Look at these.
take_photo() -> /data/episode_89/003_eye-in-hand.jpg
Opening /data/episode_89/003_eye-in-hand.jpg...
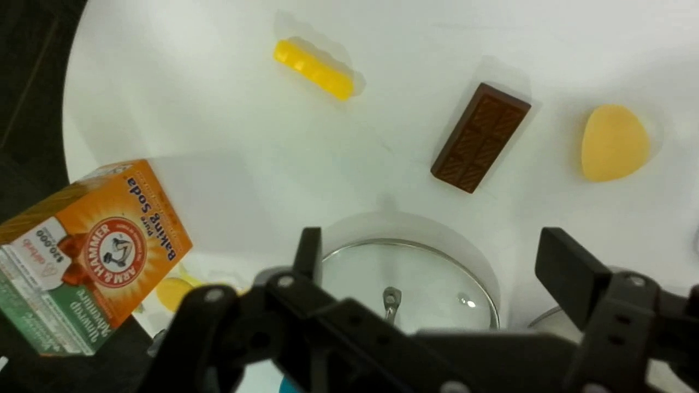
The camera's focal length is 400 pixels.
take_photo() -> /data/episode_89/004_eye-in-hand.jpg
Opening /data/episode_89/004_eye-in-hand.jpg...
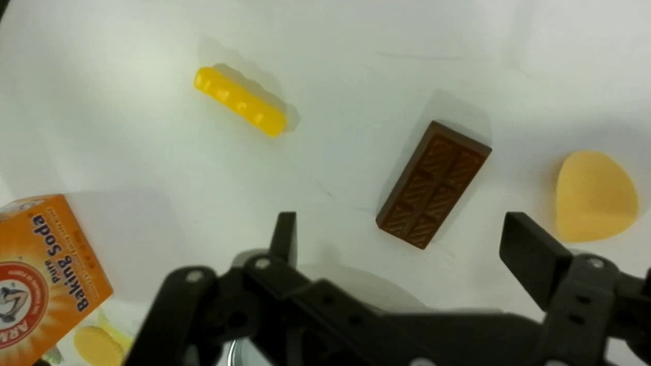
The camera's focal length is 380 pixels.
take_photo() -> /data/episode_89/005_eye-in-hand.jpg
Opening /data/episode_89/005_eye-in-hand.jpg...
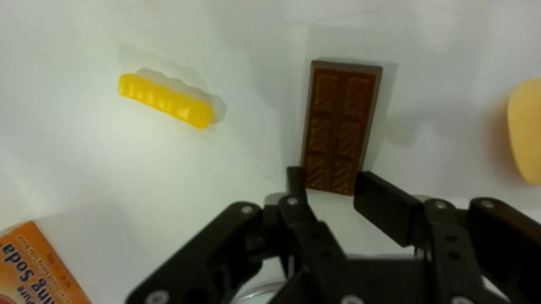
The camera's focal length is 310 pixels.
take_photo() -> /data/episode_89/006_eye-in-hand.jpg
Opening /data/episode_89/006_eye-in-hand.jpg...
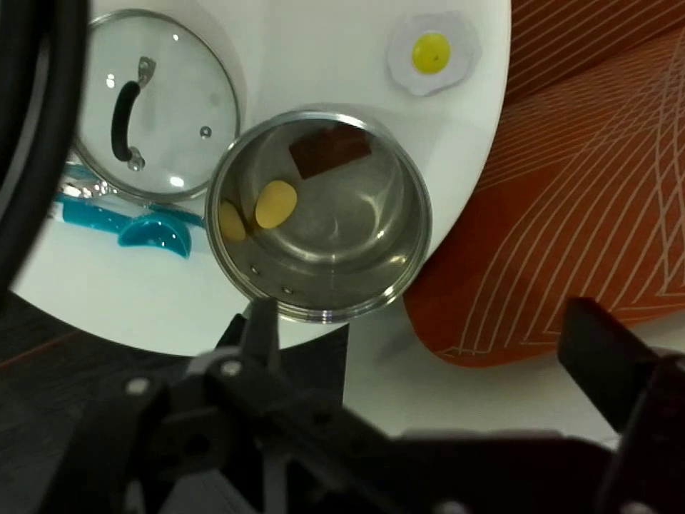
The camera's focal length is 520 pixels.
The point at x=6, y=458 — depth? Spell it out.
one hundred seventy centimetres
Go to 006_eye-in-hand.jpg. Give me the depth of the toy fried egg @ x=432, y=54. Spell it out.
forty-four centimetres
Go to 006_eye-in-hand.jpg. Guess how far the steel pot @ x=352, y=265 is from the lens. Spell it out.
fifty-one centimetres
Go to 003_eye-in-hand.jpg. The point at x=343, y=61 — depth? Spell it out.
twenty-five centimetres
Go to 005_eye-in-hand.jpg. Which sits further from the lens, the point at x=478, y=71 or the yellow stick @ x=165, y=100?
the yellow stick @ x=165, y=100
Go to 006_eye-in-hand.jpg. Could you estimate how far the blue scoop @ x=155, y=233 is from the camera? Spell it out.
fifty centimetres
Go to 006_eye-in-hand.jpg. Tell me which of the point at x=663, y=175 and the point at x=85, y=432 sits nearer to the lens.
the point at x=85, y=432
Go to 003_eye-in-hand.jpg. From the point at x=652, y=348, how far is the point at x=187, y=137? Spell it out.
thirty centimetres
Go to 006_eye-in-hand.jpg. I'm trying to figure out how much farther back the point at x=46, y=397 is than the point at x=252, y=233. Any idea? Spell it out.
one hundred nine centimetres
